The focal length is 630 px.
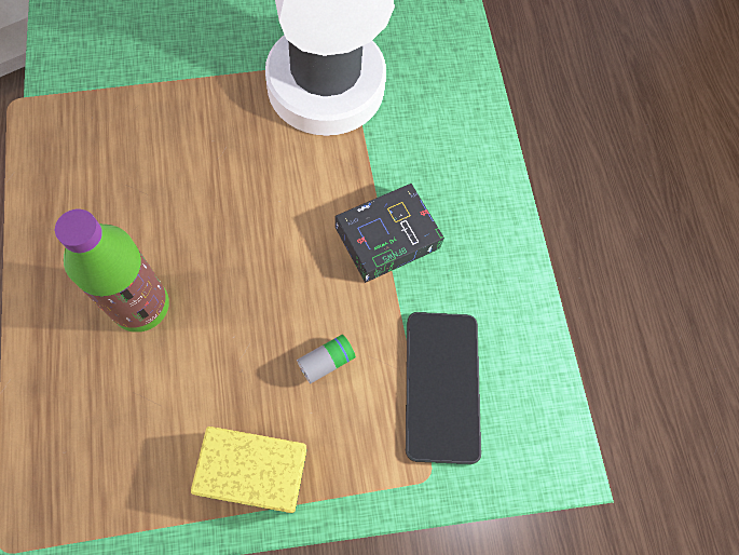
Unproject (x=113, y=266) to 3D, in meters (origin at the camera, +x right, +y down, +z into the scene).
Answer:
(-0.201, -0.009, 0.491)

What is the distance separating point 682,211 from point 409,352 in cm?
129.8

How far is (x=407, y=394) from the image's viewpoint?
0.596 metres

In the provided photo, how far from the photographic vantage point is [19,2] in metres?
1.413

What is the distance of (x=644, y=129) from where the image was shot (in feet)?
5.665

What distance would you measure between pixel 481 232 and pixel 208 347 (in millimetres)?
303

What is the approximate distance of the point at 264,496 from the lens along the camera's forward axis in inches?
20.89

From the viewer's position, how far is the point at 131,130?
69.1 centimetres

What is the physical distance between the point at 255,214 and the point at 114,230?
0.185 meters

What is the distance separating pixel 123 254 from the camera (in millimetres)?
497

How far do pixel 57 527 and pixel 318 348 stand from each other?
27.6 centimetres

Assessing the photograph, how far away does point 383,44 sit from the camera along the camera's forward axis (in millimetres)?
756

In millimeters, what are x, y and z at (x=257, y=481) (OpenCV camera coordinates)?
(-96, 174, 535)

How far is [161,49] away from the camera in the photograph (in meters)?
0.734

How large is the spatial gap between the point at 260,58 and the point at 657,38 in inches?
59.61

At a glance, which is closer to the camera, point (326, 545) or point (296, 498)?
point (296, 498)

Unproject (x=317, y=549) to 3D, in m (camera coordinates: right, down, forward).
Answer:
(-0.106, 0.558, 1.289)

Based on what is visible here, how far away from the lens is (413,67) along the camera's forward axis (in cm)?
74.6

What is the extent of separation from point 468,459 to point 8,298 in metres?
0.470
